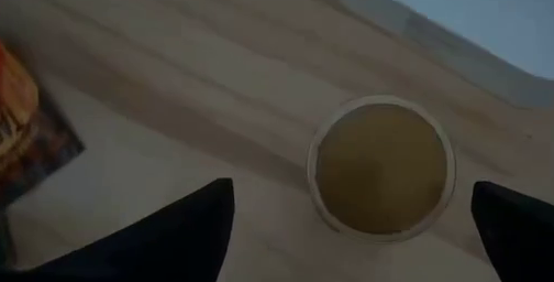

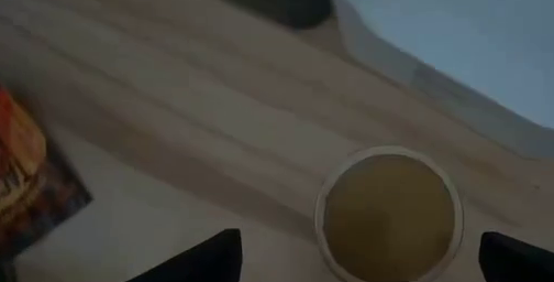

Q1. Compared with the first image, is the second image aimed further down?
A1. no

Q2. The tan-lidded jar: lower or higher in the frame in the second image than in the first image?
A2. lower

